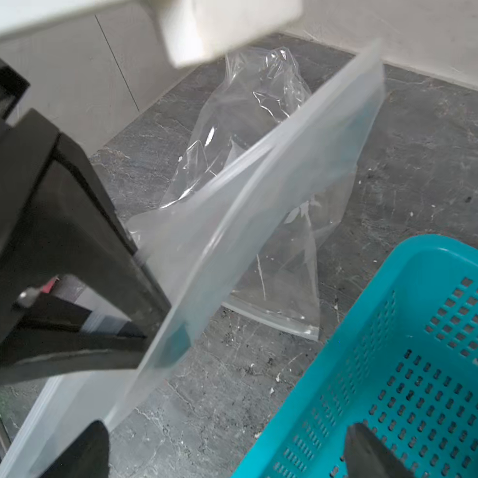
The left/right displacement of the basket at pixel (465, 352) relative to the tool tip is 7.9 in right.
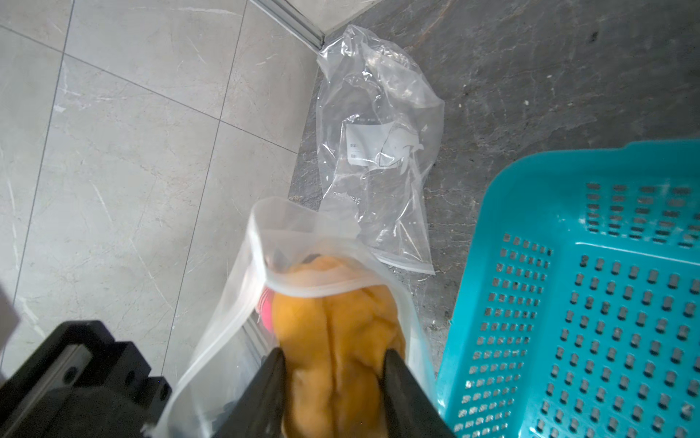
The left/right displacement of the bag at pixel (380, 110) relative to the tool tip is 2.5 in right.
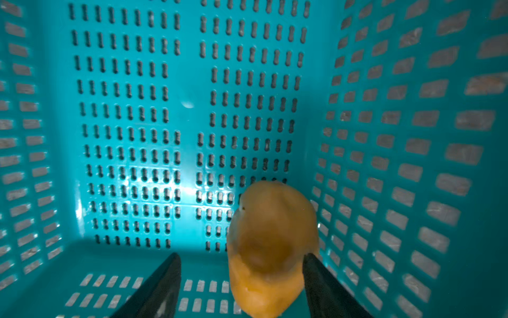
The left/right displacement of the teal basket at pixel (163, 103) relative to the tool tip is 2.6 in left.
